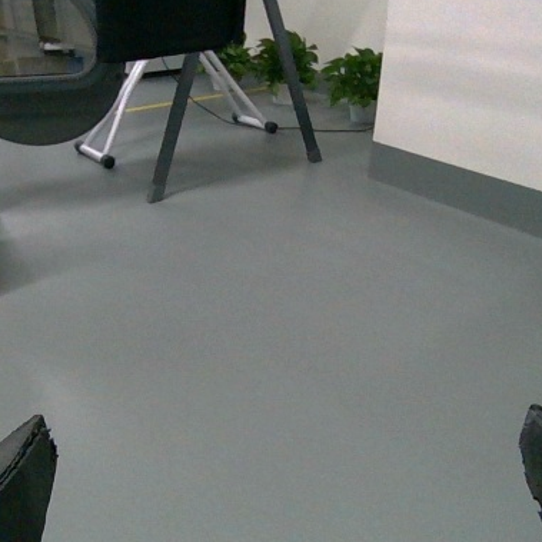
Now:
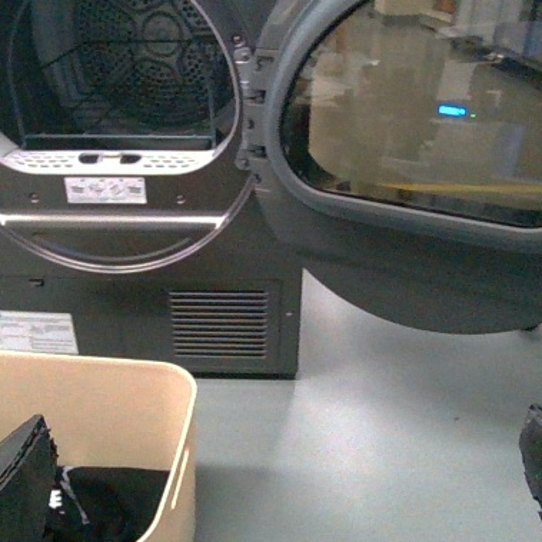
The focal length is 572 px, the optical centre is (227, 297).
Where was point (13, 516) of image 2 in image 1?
on the gripper
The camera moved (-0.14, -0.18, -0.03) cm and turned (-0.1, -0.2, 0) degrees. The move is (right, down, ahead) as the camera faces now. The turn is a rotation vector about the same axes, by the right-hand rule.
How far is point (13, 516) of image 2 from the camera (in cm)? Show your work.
Same point in image 1: it moves with the camera, so can't triangulate
Estimated depth ≈ 8.3 cm
